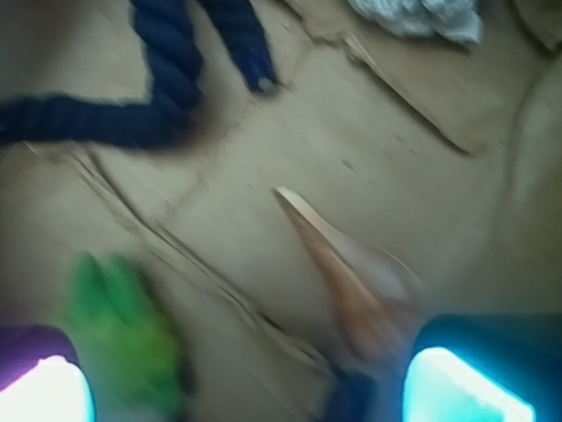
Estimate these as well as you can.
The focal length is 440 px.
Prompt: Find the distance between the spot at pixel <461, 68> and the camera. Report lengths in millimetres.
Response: 190 mm

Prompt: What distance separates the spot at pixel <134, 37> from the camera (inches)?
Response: 7 in

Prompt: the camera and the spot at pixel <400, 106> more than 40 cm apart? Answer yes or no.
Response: no

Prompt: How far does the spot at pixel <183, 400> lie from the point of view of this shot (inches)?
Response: 7 in

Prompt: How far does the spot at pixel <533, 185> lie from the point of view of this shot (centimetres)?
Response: 18 cm

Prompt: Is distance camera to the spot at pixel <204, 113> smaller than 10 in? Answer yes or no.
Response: yes

